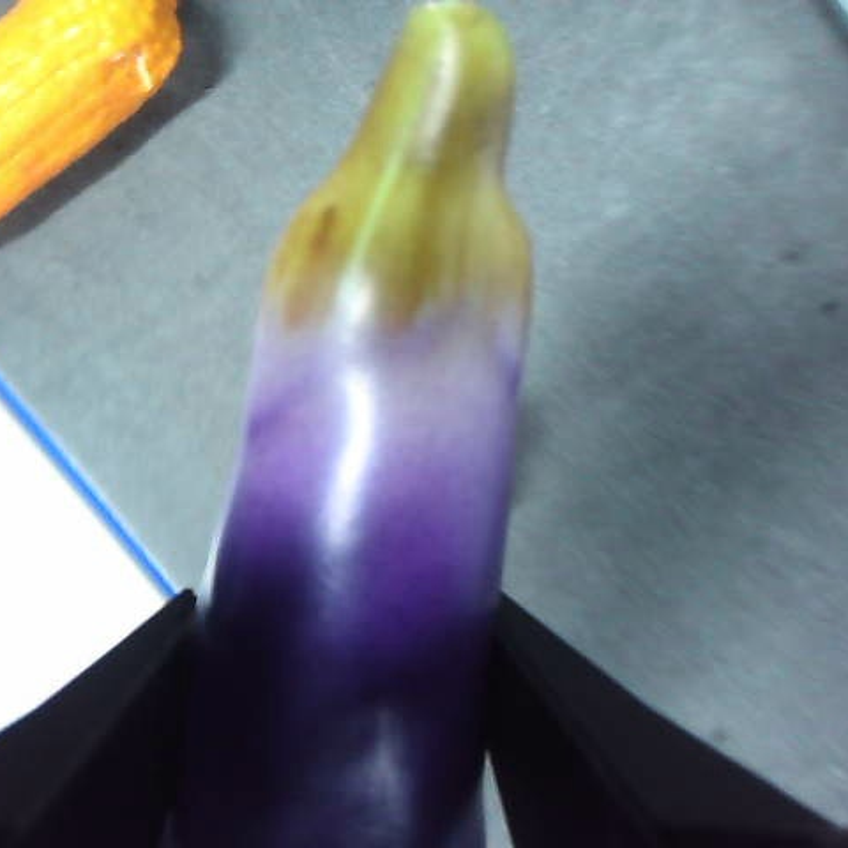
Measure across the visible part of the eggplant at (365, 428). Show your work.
Actual span ≈ 3.3 cm
Opposite edges: (247, 416), (514, 443)
Apparent span = sqrt((514 - 247)^2 + (443 - 416)^2) = 268 px
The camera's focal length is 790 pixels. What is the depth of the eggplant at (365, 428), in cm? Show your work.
Distance = focal length * actual span / apparent span = 790 * 3.3 / 268 = 9.7 cm
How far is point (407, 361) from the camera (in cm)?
9.1
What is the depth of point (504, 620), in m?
0.105
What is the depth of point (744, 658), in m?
0.304
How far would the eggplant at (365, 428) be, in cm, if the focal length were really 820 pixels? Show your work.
Distance = focal length * actual span / apparent span = 820 * 3.3 / 268 = 10.1 cm
